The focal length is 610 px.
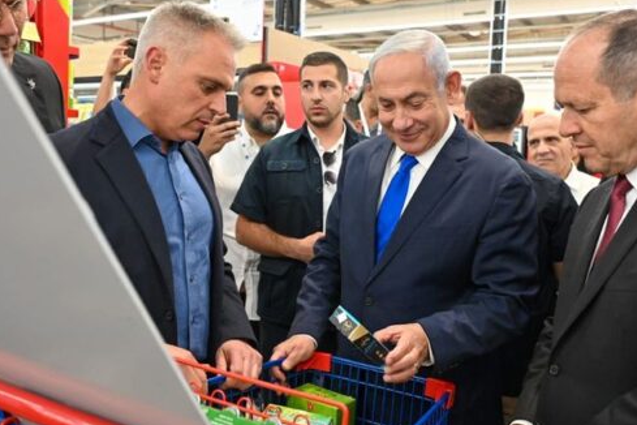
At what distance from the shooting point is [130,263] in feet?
4.71

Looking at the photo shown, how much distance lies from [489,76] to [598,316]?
1.71 m

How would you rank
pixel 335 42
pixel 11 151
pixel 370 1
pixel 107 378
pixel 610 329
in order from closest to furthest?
pixel 11 151
pixel 107 378
pixel 610 329
pixel 370 1
pixel 335 42

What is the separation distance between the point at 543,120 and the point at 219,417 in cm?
306

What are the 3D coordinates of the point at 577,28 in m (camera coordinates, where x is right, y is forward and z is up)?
(0.65, 1.52, 0.46)

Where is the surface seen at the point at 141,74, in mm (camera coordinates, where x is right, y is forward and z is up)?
(-471, 1594, 366)

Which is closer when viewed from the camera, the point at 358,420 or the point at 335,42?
the point at 358,420

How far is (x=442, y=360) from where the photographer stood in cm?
155

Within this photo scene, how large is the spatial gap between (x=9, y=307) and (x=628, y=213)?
133 cm

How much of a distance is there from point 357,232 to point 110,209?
78 centimetres

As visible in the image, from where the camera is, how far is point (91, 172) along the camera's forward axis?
4.76ft

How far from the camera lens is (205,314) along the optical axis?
1.66 metres

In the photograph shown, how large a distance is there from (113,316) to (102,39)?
20025 mm

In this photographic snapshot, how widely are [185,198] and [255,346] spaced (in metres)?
0.54

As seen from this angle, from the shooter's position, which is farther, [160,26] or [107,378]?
[160,26]

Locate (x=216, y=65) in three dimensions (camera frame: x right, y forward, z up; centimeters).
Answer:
(-27, 159, 39)

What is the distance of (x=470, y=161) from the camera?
182 centimetres

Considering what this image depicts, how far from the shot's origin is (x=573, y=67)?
148 cm

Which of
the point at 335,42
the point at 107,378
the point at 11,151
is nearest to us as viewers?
the point at 11,151

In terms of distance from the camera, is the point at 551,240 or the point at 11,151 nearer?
the point at 11,151

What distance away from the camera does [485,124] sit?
2.77 metres

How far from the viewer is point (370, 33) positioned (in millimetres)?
16649

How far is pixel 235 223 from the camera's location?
10.8 ft
